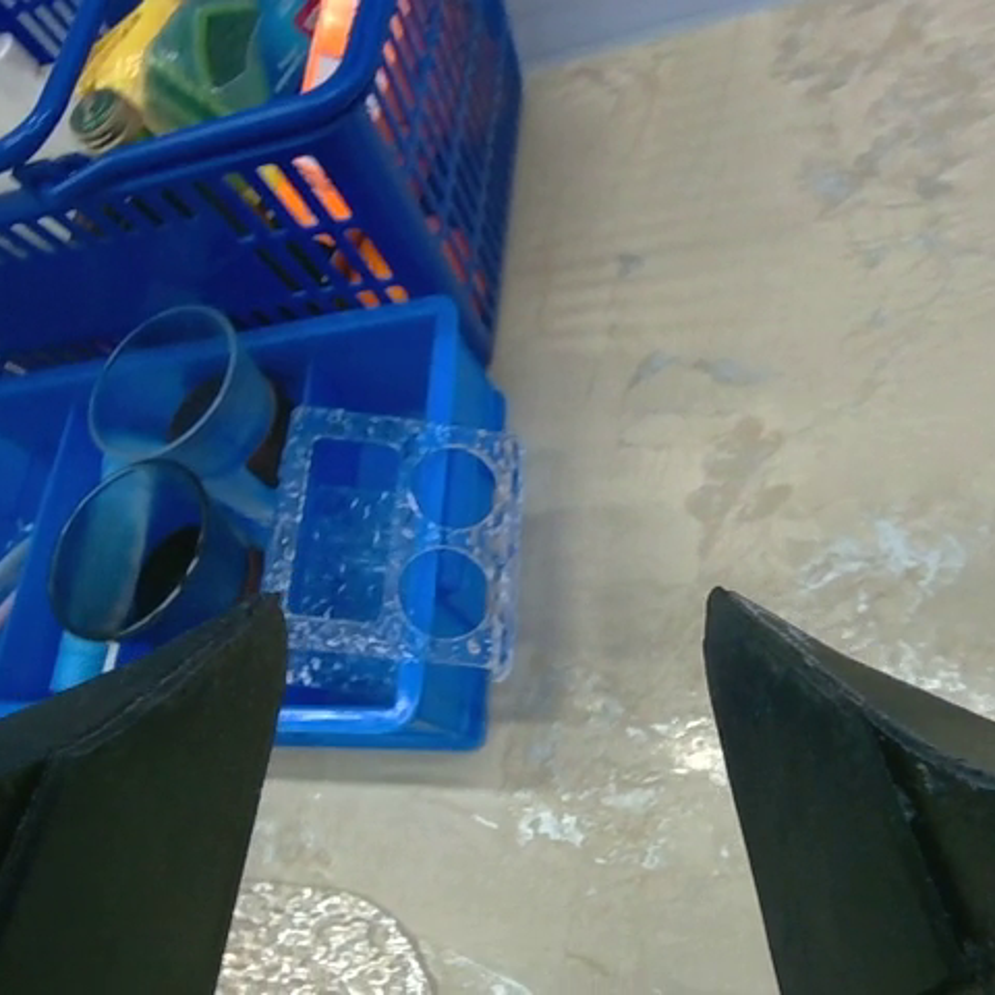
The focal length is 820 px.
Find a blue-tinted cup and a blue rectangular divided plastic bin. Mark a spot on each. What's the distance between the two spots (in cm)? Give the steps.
Blue-tinted cup: pixel (150, 560), depth ≈ 38.6 cm
Blue rectangular divided plastic bin: pixel (3, 461), depth ≈ 51.8 cm
Difference across the image ≈ 16.3 cm
Depth difference = 51.8 - 38.6 = 13.2 cm
Total distance = √(difference across the image² + depth difference²) = √(16.3² + 13.2²) = 21.0 cm
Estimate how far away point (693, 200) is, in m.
0.46
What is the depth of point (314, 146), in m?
0.28
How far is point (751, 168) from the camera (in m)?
0.45
